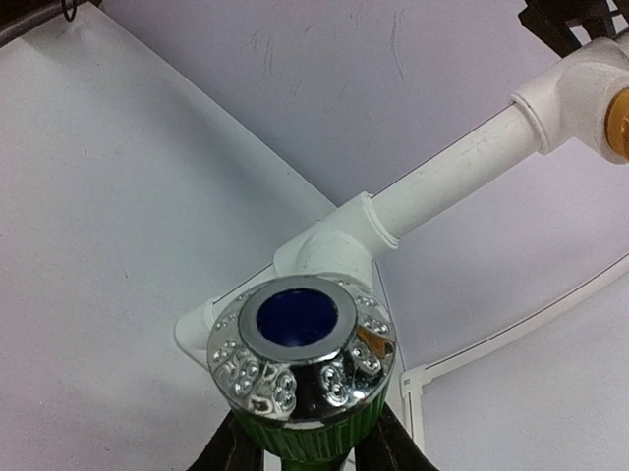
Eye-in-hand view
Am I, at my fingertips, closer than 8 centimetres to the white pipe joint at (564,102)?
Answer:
No.
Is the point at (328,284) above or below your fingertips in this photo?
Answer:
Above.
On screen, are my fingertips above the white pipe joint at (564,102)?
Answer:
No.
